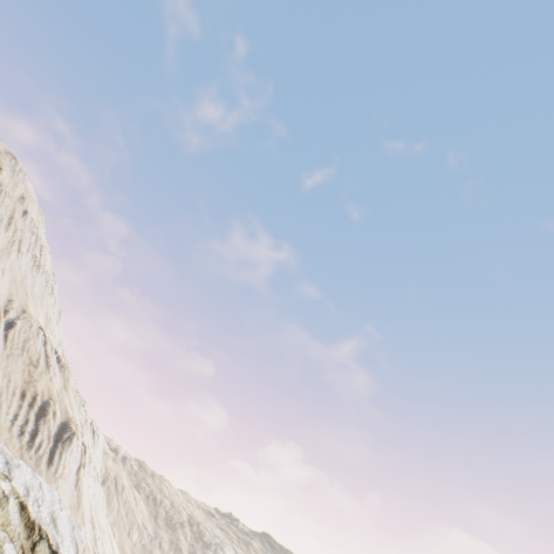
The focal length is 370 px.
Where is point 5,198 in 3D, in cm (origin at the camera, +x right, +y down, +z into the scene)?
(-4088, -1110, 6293)

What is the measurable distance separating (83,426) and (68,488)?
12231mm

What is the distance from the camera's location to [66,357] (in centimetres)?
7163

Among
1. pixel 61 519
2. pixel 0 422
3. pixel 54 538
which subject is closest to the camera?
pixel 54 538

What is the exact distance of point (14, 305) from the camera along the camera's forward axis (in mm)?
52812

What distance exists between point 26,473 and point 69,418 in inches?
1277

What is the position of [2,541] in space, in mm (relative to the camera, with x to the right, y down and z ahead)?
(-10102, 9989, 13987)

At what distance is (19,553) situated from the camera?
1517 centimetres

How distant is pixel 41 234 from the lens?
2997 inches

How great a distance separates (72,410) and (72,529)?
35642 mm

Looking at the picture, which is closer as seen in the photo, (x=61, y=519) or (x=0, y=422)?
(x=61, y=519)

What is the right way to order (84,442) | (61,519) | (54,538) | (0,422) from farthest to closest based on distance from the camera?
(84,442) > (0,422) > (61,519) > (54,538)

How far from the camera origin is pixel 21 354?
46883 millimetres

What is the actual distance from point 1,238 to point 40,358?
19555mm

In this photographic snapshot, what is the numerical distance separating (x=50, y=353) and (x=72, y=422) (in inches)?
510

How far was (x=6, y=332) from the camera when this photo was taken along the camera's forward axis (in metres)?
47.1

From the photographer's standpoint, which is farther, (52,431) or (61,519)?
(52,431)

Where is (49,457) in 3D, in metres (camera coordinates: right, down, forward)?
(-23.02, 18.91, 39.00)

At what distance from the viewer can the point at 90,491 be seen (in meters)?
43.5

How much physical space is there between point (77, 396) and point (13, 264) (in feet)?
70.9

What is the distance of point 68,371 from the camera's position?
5590cm

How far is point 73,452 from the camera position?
41.9 meters

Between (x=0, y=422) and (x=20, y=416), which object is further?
(x=20, y=416)
